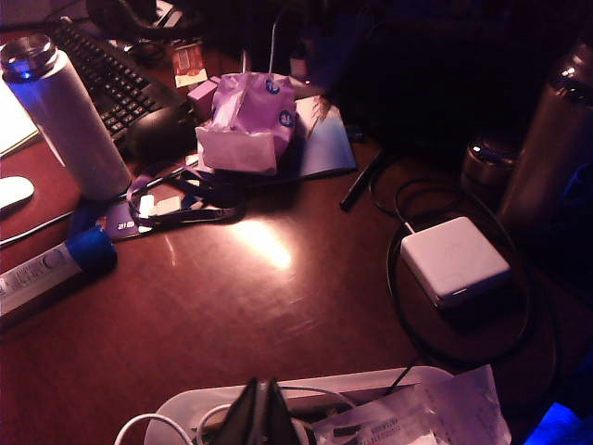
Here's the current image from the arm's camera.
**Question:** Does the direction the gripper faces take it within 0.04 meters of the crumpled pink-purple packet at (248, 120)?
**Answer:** No.

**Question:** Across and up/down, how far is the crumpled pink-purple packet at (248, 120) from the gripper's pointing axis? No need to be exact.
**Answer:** Shift 0.06 meters left and 0.08 meters down.

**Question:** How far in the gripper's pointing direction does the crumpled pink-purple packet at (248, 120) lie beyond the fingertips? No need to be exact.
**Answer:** About 0.44 meters along the axis.

